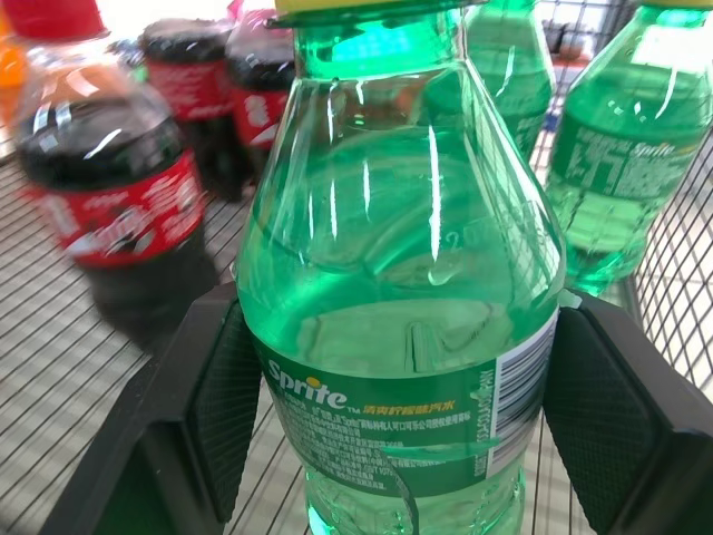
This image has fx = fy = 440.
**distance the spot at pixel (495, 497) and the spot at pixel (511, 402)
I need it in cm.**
3.0 centimetres

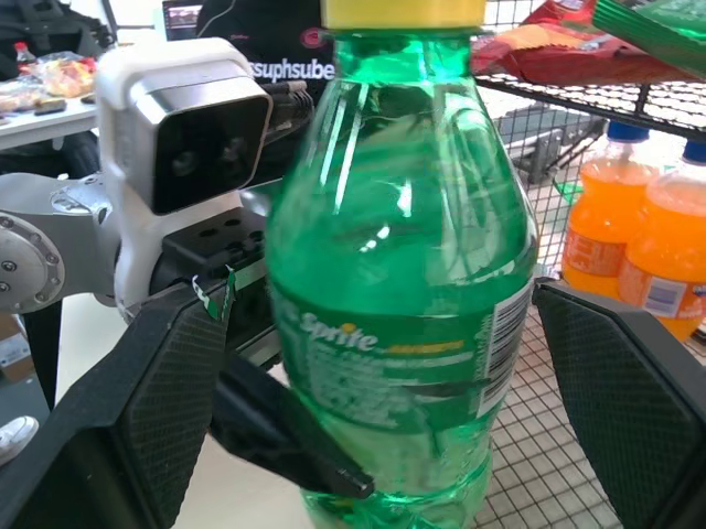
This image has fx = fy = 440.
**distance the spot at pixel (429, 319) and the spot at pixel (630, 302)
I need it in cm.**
30.2 centimetres

